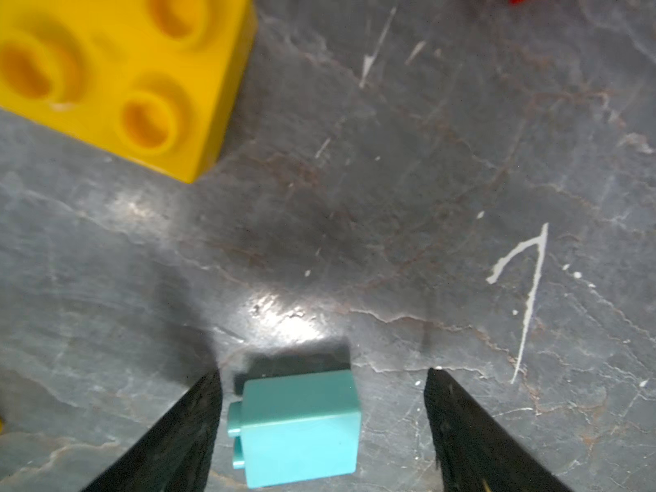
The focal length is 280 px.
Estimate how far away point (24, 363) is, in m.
0.082
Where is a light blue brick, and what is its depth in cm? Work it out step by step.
Location: (297, 425)
Endpoints: (232, 437), (361, 419)
Apparent size = √((361 − 232)² + (437 − 419)²) = 130 px
Physical size ≈ 4.1 cm
Distance from the camera = focal length × physical size / apparent size = 280 × 4.1 / 130 = 8.8 cm
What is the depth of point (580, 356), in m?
0.119
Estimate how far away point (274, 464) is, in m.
0.090
